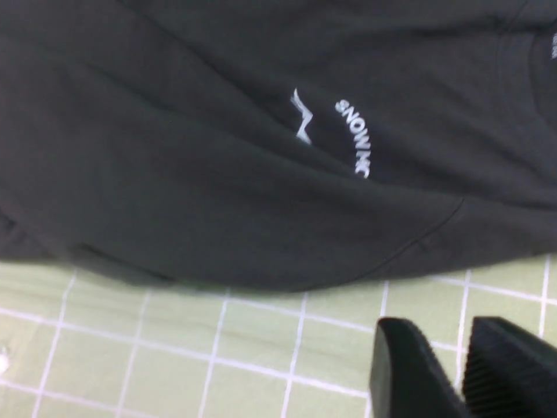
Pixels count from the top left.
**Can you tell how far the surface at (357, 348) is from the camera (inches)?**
12.6 in

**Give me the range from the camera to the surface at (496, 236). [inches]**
13.4 in

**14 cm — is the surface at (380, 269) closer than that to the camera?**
no

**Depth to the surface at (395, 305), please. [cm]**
32.8 cm

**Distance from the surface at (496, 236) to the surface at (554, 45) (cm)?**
14.3 cm

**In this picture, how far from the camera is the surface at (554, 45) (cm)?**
37.3 cm

